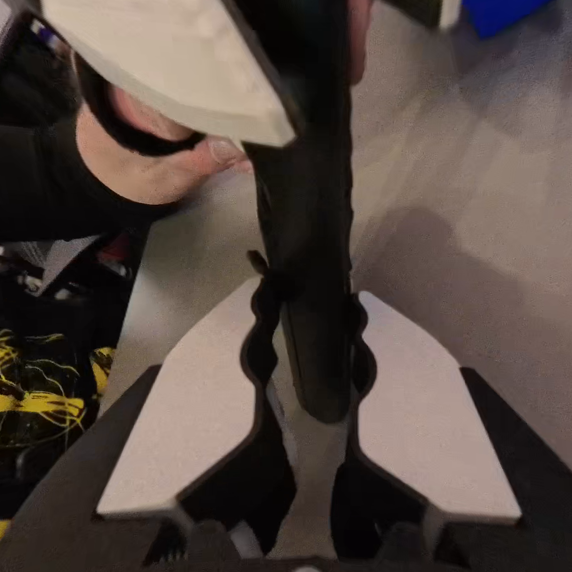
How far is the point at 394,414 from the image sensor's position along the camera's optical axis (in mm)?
77

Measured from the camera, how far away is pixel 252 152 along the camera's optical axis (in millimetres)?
98

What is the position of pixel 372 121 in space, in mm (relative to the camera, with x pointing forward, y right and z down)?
(255, 58, -104)

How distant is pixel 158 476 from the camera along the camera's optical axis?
0.215 ft

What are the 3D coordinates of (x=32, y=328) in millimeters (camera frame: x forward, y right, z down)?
(363, -232, 42)

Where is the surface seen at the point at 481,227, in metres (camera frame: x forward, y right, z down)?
(0.171, 0.090, -0.025)

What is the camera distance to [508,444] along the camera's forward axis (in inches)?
2.72

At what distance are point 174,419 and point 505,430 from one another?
2.70 inches

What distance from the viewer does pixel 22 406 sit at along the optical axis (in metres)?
0.32

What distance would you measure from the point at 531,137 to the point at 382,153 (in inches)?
3.22

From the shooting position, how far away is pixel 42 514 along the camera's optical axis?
60mm

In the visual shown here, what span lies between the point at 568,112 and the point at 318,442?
0.19 m

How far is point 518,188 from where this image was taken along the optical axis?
168 mm

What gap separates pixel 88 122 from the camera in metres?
0.24

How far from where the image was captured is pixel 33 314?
0.37 m
